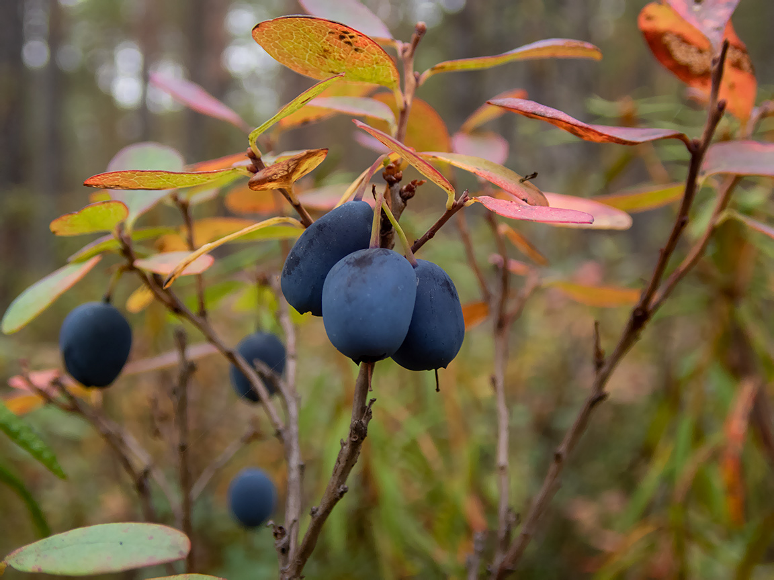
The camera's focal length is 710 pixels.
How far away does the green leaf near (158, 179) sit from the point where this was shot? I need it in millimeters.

That's 64 mm.

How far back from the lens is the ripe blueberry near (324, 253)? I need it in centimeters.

Approximately 6.5 cm.

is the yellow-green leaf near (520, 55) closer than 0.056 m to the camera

no

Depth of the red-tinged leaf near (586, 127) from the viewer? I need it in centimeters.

It's roughly 6.8 cm from the lens.

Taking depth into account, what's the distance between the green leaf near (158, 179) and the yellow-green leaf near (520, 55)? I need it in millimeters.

41 mm or so.

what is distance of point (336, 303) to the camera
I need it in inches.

2.4 in from the camera.

